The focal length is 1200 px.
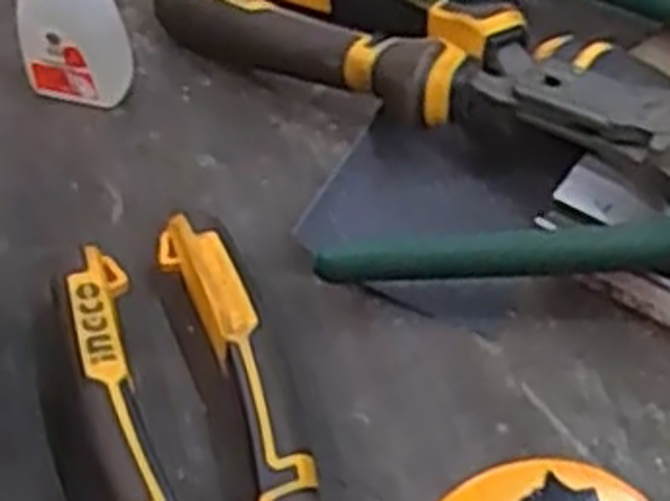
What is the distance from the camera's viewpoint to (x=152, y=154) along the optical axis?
1.336 ft

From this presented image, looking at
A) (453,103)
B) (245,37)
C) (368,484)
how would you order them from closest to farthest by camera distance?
(368,484), (453,103), (245,37)

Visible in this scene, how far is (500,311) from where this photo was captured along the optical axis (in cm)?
36.2

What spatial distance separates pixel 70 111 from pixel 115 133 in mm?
21

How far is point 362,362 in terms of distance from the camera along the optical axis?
35.0cm

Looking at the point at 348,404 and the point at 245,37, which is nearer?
the point at 348,404

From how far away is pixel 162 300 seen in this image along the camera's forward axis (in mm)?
362

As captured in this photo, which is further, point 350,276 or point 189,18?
point 189,18

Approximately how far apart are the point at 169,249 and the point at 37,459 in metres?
0.07

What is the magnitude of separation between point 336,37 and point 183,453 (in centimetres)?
14.3

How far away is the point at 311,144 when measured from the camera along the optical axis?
0.40 metres

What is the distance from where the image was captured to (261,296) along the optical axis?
363 mm

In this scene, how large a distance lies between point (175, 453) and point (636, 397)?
13.0 centimetres

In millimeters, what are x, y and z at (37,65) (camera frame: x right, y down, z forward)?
(-99, -62, 409)

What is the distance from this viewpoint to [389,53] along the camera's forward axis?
37.2cm

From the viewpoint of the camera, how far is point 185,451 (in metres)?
0.33

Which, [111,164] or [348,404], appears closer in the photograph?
[348,404]

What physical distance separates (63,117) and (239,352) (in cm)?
13.5

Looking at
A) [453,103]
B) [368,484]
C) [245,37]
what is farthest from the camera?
[245,37]

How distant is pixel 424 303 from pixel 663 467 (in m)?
0.09

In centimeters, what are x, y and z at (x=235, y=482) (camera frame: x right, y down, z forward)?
(-2.6, 6.2, 32.4)

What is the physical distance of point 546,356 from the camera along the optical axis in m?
0.35

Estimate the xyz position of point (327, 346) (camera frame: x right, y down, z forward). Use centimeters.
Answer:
(-0.2, 2.8, 35.3)
